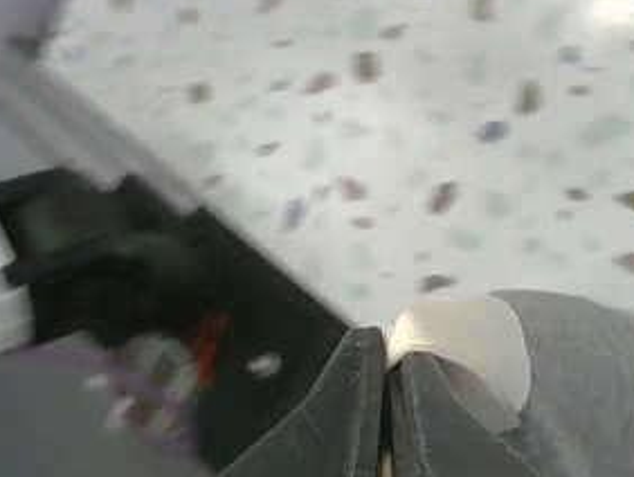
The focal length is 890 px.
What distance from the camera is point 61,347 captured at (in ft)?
2.145

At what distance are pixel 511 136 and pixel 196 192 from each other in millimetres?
228

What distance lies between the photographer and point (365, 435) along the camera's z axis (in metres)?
0.098

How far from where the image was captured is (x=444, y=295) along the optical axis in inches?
18.85

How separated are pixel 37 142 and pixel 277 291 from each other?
0.269 metres

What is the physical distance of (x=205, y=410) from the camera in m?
0.562

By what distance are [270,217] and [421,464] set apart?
0.472 meters

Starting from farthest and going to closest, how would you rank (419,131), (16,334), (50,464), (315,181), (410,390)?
(50,464) > (315,181) > (419,131) > (16,334) > (410,390)

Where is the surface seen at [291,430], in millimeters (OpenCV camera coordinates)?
(-3, 21, 99)

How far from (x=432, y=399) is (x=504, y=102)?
0.384 m

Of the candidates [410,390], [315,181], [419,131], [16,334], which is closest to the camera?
[410,390]

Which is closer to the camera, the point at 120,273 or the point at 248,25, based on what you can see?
the point at 120,273

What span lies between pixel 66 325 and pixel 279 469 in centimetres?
40.5

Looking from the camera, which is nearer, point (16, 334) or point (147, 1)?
point (16, 334)

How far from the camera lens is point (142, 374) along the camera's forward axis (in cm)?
60.0

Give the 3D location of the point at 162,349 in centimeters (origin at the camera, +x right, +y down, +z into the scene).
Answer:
(-9.9, 7.3, 58.7)

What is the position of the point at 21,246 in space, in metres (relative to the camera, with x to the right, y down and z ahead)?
(-0.147, 0.004, 0.456)

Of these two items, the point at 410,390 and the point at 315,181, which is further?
the point at 315,181

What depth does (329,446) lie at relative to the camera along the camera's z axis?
9.4 cm

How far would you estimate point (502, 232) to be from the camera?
0.463 m

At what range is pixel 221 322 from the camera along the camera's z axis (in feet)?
1.839

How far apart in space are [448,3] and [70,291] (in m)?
0.258

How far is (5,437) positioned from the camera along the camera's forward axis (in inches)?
26.85
